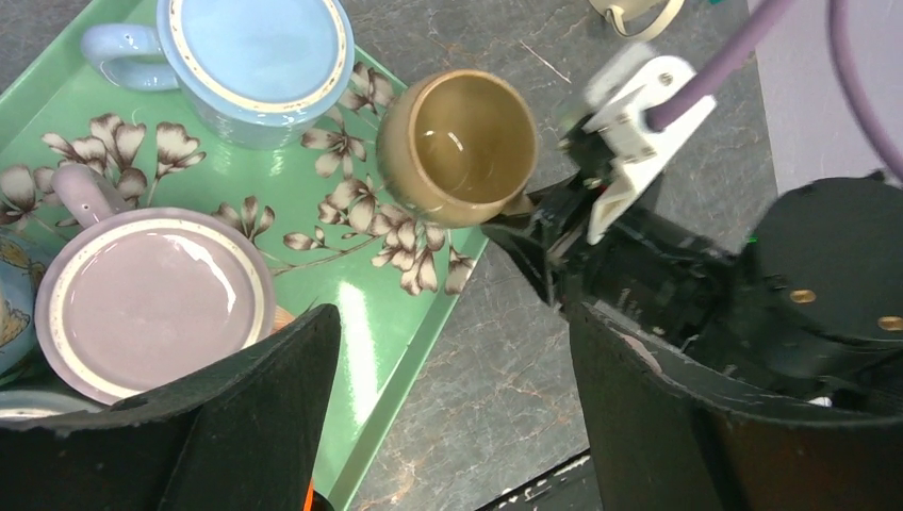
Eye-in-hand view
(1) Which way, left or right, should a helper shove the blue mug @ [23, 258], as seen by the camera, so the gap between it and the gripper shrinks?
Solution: right
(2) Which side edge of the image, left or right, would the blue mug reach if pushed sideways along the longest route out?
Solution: right
